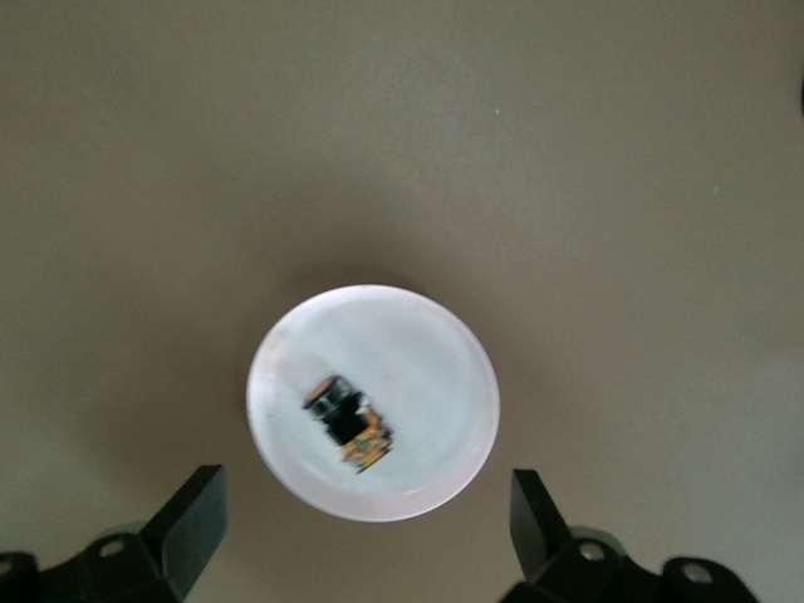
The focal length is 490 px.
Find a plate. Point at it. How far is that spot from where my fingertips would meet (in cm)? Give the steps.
Where the fingertips would meet: pixel (373, 480), depth ~ 16.4 cm
Plate: pixel (422, 369), depth ~ 36.4 cm
Forward = object depth - fingertip depth = 36.4 - 16.4 = 20.0 cm
Right of the fingertips ~ 2.4 cm
Down from the fingertips ~ -1.0 cm
Total distance = sqrt(forward**2 + right**2 + down**2) = sqrt(20.0**2 + 2.4**2 + (-1.0)**2) = 20.2 cm
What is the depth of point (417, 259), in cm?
35.3
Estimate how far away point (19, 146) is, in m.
0.357
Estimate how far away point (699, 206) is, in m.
0.332
